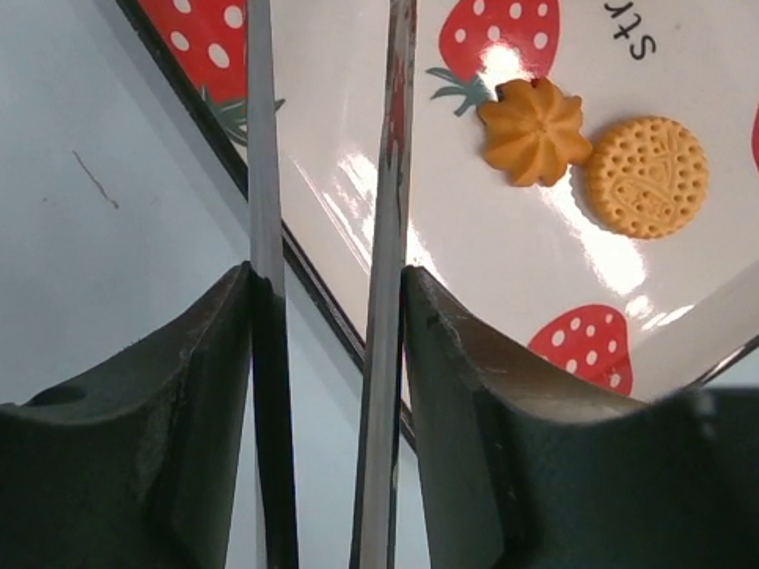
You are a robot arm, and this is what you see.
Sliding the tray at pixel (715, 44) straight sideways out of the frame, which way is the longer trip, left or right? left
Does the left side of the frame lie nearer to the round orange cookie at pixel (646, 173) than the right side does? no
